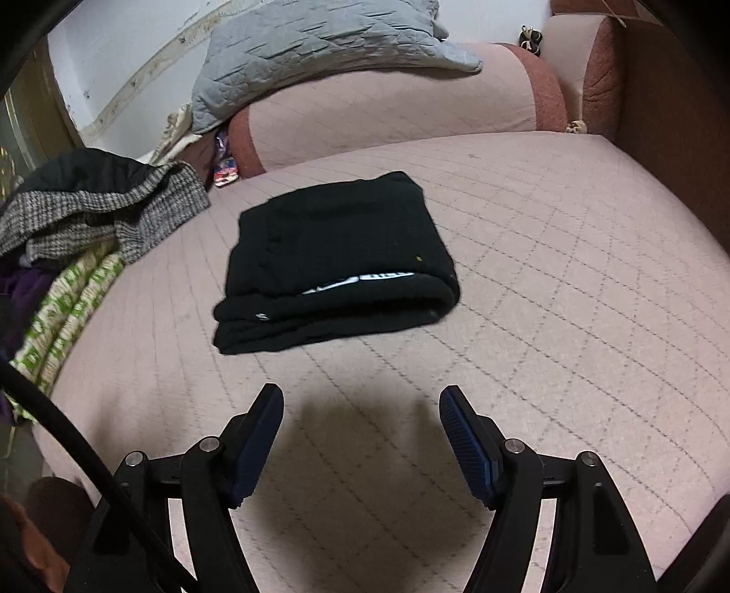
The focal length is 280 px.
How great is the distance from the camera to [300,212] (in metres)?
0.236

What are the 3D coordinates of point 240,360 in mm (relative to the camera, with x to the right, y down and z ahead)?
(-95, 37, 207)

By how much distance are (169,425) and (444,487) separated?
0.680 feet

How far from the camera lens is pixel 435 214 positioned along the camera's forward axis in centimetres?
27.0

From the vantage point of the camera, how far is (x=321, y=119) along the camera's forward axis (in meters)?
0.483

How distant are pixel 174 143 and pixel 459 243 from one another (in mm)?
724

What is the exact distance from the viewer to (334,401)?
0.167 meters

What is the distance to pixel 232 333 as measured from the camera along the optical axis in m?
0.203

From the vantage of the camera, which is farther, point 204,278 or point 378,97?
point 378,97

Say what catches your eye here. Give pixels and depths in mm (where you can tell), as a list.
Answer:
- pink bolster (393,119): 463 mm
- pink quilted bed (570,283): 171 mm
- grey checked coat (105,215)
- black pants (338,260): 176 mm
- grey pillow (320,50)

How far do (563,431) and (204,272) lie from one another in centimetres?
39.2

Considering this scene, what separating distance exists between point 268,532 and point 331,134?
2.077 ft

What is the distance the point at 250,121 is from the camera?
50.5 centimetres

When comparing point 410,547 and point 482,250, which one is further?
point 482,250

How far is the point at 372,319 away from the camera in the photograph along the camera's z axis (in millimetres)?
182

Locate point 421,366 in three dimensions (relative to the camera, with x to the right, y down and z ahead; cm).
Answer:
(3.8, 3.2, 16.9)

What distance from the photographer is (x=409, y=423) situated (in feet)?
0.481

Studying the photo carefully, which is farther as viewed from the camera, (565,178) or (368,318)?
(565,178)
